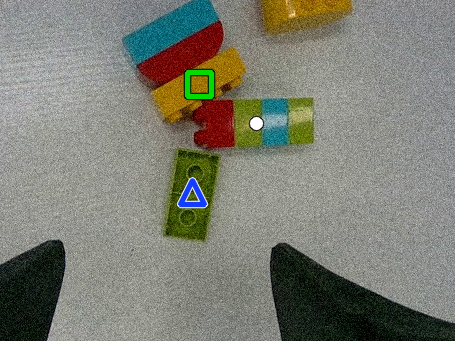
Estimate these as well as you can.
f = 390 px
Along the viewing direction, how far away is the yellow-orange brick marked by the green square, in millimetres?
Around 253 mm.
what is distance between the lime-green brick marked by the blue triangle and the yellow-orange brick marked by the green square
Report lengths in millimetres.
Around 75 mm.
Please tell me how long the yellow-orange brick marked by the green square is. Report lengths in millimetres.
Around 65 mm.
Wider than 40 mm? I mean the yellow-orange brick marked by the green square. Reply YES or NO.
NO.
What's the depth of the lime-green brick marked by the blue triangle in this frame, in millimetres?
Around 280 mm.
